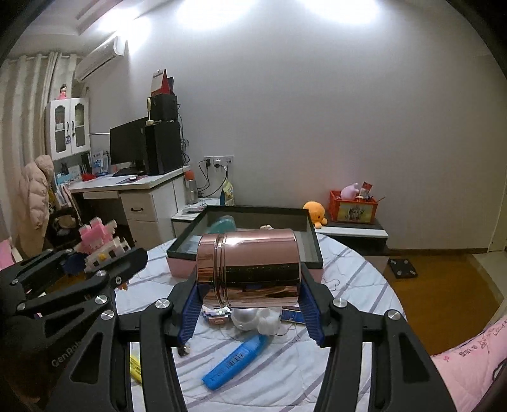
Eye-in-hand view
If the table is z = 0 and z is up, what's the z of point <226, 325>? It's 0 mm up.
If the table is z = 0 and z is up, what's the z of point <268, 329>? Its height is 29 mm.
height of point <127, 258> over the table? Its height is 174 mm.
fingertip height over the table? The tips are 160 mm up.
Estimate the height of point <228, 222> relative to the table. Its height is 48 mm.
